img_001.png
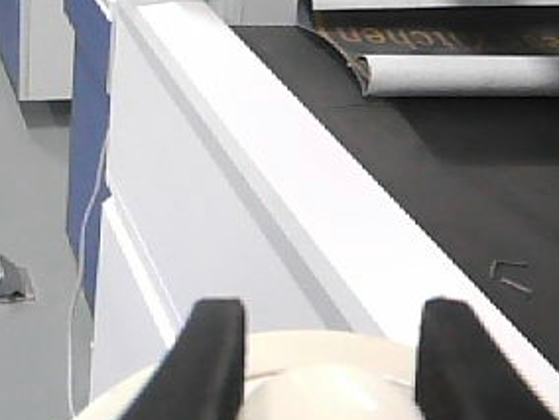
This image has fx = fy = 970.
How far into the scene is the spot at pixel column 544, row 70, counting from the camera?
30.7 inches
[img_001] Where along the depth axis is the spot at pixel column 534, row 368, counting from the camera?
17.1 inches
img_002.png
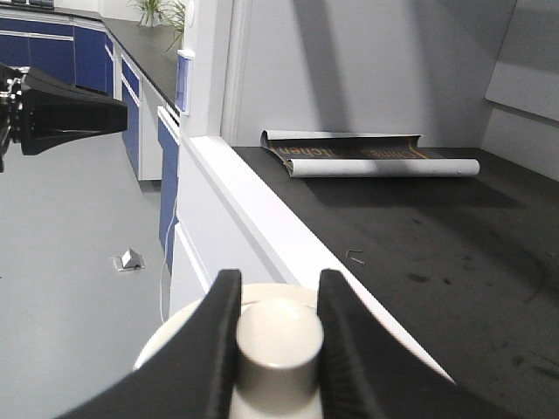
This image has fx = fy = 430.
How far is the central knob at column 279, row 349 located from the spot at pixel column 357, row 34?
35.5 inches
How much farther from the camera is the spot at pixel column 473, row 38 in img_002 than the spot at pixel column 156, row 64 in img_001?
8.3 inches
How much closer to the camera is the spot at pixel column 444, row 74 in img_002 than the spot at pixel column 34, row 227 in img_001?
43.9 inches
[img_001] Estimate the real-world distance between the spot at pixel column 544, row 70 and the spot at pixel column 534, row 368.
15.8 inches
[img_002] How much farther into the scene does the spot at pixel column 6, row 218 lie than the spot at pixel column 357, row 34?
46.8 inches
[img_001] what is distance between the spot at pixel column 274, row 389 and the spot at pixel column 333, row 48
29.6 inches
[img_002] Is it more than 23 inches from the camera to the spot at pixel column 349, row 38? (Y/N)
Y
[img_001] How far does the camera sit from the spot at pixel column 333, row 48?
33.2 inches
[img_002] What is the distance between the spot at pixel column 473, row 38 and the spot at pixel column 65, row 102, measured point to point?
39.2 inches
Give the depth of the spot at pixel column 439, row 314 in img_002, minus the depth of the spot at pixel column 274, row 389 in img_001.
14.0 inches
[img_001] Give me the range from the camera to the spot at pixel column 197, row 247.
29.7 inches
